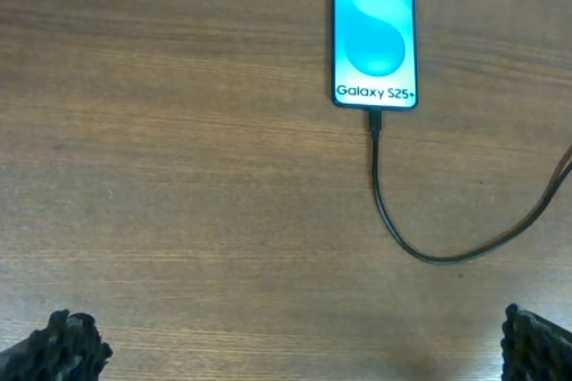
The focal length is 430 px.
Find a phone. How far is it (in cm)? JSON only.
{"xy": [376, 83], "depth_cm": 36.9}
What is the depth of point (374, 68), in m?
0.37
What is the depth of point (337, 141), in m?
0.36
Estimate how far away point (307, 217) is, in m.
0.35
